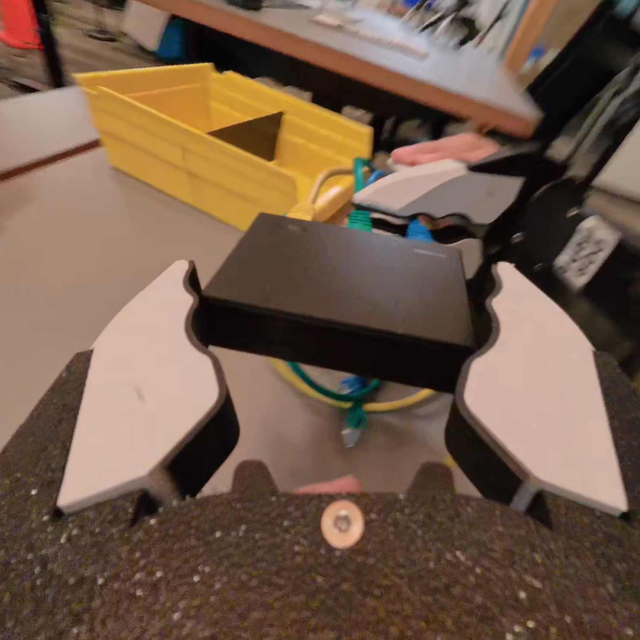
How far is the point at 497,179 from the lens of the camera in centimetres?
16.7

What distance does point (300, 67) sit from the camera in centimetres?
58.9

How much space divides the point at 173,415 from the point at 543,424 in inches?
2.80

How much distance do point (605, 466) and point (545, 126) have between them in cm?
141.1

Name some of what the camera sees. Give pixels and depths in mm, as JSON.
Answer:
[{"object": "table", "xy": [41, 251], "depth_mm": 338}]

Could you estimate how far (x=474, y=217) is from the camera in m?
0.179

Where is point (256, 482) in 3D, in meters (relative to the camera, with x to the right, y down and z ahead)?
(-0.010, 0.026, 0.061)

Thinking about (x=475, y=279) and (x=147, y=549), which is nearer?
(x=147, y=549)

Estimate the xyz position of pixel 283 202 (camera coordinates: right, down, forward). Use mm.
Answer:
(-36, -124, 354)

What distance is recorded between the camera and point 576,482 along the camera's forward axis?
0.190 feet

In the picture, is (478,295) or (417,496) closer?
(417,496)

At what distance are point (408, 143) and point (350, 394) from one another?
1.187 metres

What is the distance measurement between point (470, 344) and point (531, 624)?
70 mm

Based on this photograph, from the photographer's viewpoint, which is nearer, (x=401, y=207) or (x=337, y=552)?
(x=337, y=552)

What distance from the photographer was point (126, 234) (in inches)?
14.79

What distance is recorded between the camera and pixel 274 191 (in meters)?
0.349

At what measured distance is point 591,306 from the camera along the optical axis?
0.633ft

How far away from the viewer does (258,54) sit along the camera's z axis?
598 millimetres
